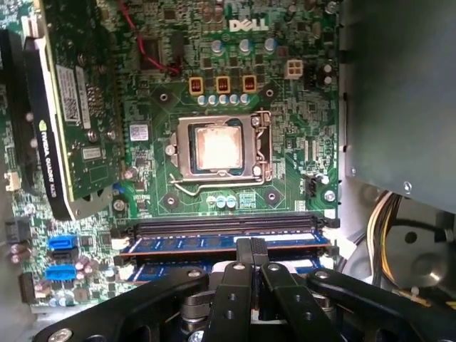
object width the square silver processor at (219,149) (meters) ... 0.03
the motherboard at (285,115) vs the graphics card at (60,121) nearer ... graphics card
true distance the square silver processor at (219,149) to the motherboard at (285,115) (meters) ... 0.05
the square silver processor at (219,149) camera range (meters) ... 0.20
